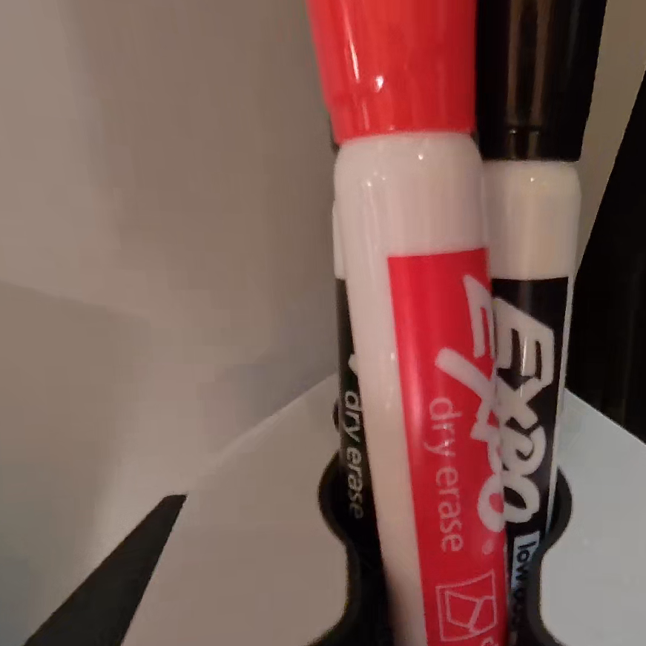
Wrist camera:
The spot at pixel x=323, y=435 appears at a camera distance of 0.11 metres.
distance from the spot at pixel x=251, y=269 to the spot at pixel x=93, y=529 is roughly 0.08 metres
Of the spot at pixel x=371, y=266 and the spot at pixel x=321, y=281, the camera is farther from the spot at pixel x=321, y=281.
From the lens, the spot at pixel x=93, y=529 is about 0.17 metres away.
